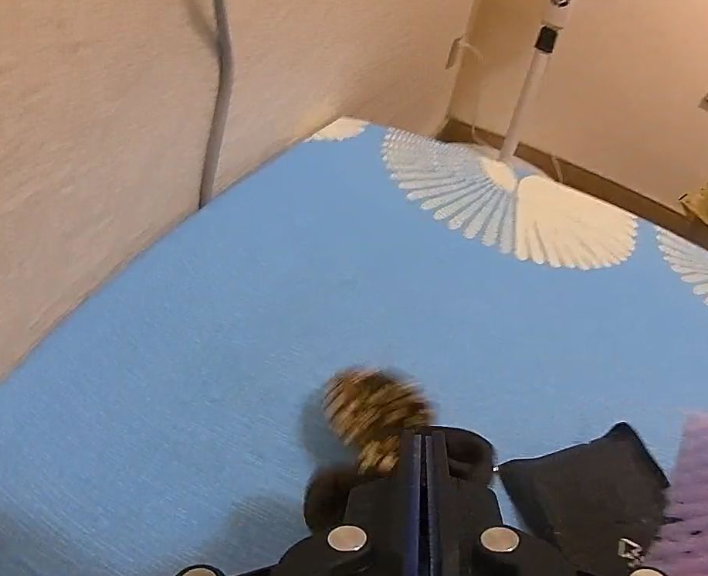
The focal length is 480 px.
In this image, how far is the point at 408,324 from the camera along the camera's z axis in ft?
0.859

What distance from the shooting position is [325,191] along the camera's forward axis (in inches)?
14.00

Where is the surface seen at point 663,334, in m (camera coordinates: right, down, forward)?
(0.226, 0.031, 0.296)

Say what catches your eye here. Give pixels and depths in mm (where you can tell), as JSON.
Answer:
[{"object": "blurred brown-and-gold tuft", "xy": [374, 414]}, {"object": "blue worktop", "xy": [154, 379], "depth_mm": 200}]

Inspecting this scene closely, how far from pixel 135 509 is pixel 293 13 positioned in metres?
0.323

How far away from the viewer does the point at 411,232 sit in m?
0.340

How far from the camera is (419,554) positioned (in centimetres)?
7.5

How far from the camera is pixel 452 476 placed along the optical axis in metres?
0.103

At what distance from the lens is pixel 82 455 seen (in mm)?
164

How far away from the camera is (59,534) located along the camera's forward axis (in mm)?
136

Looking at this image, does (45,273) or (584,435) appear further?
(584,435)

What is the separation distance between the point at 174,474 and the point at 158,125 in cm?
17.5

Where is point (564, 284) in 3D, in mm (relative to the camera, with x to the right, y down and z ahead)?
(153, -4, 324)

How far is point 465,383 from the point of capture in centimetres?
23.4

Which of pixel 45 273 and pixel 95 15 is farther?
pixel 45 273

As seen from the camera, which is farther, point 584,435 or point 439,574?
point 584,435

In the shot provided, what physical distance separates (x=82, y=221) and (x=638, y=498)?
0.284 metres

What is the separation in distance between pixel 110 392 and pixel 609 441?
23.0 cm
